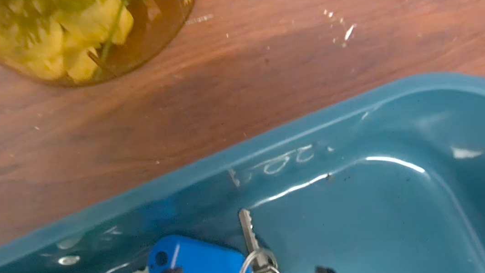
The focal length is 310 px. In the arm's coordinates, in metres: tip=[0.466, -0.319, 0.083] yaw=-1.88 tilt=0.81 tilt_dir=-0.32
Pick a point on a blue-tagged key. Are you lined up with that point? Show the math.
Blue-tagged key: at (211, 265)
Where the gripper would land if lowered straight down: (240, 250)
Error right in the image: about -0.013 m
Error up in the image: about -0.005 m
Image right, in the arm's axes = (cos(yaw), sin(yaw)) = (cos(-1.88), sin(-1.88)) = (-0.304, -0.953)
Image up, in the arm's axes = (-sin(yaw), cos(yaw)) = (0.953, -0.304)
Move = error right * image right + error up * image up = -0.013 * (-0.304, -0.953) + (-0.005) * (0.953, -0.304) = (-0.001, 0.014) m
New position = tip + move = (0.466, -0.319) + (-0.001, 0.014) = (0.465, -0.305) m
Distance to move = sqrt((-0.001)^2 + 0.014^2) = 0.014 m
Lined up (within 0.02 m)? 0.014 < 0.02, so yes
